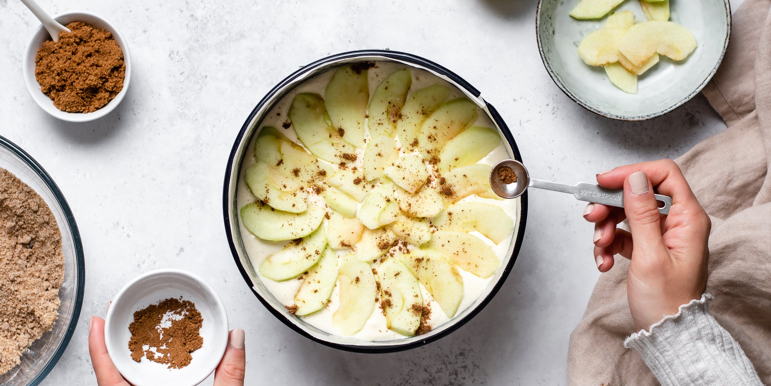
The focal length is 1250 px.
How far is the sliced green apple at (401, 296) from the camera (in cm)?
105.5
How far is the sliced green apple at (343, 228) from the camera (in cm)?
106.0
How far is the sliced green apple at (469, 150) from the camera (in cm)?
105.4
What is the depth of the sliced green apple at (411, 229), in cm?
105.7
